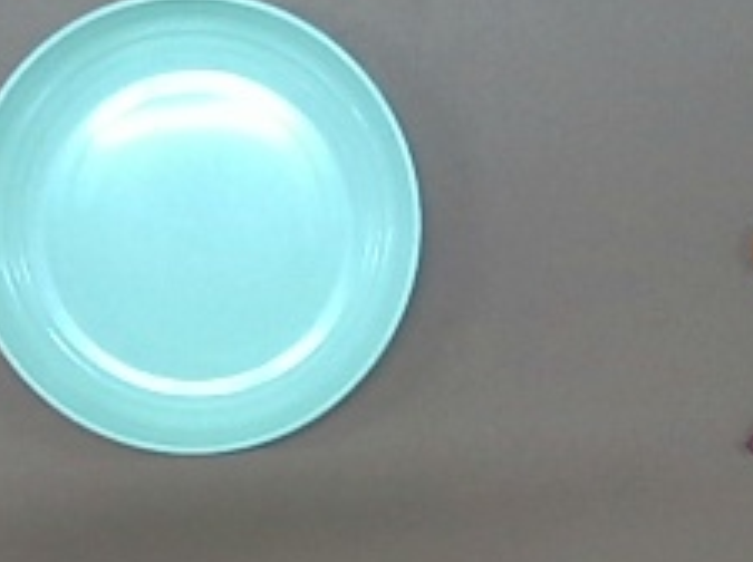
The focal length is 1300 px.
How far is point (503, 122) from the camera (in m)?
0.573
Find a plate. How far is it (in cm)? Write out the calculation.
Pixel: (189, 185)
Endpoints: (27, 59), (354, 385)
Span in the image = sqrt((354 - 27)**2 + (385 - 59)**2) = 462 px
Actual span ~ 19.8 cm
Depth = focal length * actual span / span in the image = 1300 * 19.8 / 462 = 55.7 cm
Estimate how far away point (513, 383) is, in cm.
59.5
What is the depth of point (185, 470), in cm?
60.1
